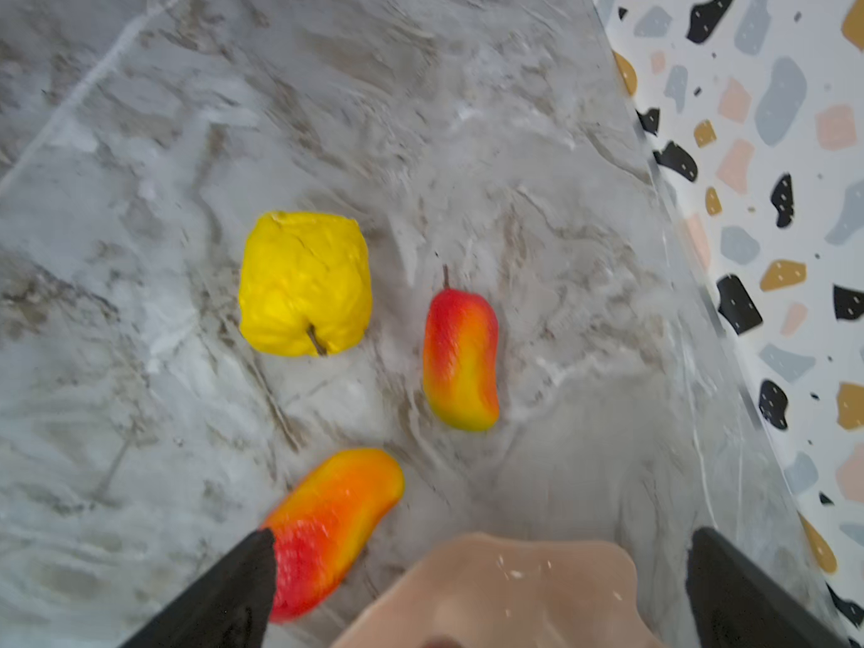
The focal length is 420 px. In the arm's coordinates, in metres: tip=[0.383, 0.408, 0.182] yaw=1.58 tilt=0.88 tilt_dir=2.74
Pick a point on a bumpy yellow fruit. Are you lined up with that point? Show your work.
Bumpy yellow fruit: at (306, 276)
Where the gripper would land if lowered vertically: (364, 503)
Error right in the image ≈ -0.037 m
Error up in the image ≈ 0.091 m
Image right, in the arm's axes = (cos(yaw), sin(yaw)) = (cos(1.58), sin(1.58)) = (-0.009, 1.000)
Image up, in the arm's axes = (-sin(yaw), cos(yaw)) = (-1.000, -0.009)
Move = error right · image right + error up · image up = -0.037 · (-0.009, 1.000) + 0.091 · (-1.000, -0.009) = (-0.091, -0.038) m
Goal = tip + move = (0.383, 0.408) + (-0.091, -0.038) = (0.292, 0.370) m
Distance to move = √((-0.091)² + (-0.038)²) = 0.099 m
Lined up (within 0.02 m)? 0.099 ≥ 0.02, so no
